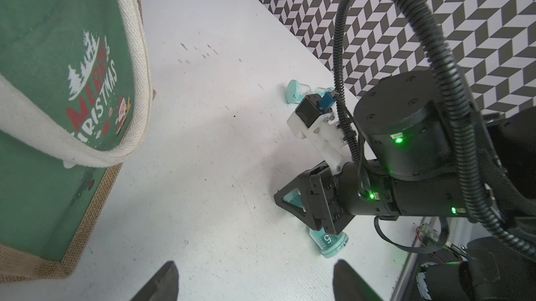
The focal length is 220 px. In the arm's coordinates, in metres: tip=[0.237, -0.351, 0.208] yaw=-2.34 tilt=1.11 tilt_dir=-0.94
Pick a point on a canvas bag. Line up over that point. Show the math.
Canvas bag: at (48, 76)
Where the gripper would land: (186, 286)
Offset right in the picture ≈ -0.110 m
Offset up in the picture ≈ 0.085 m
Picture right, in the arm's axes = (cos(yaw), sin(yaw)) = (cos(-2.34), sin(-2.34)) = (-0.696, -0.718)
Picture up, in the arm's axes = (-sin(yaw), cos(yaw)) = (0.718, -0.696)
Move = offset right × picture right + offset up × picture up = -0.110 × (-0.696, -0.718) + 0.085 × (0.718, -0.696) = (0.138, 0.020) m
Target = tip + move = (0.237, -0.351) + (0.138, 0.020) = (0.375, -0.331) m
Distance to move = √(0.138² + 0.020²) = 0.139 m
Lined up before moving (within 0.02 m)? 0.139 ≥ 0.02, so no
